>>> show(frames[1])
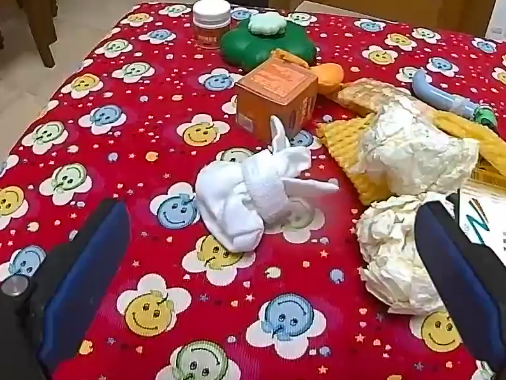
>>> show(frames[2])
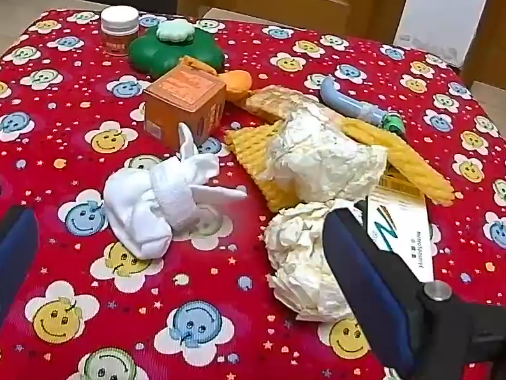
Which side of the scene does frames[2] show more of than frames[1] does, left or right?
Right.
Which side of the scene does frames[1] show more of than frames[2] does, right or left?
Left.
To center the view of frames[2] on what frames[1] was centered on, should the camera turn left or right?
Left.
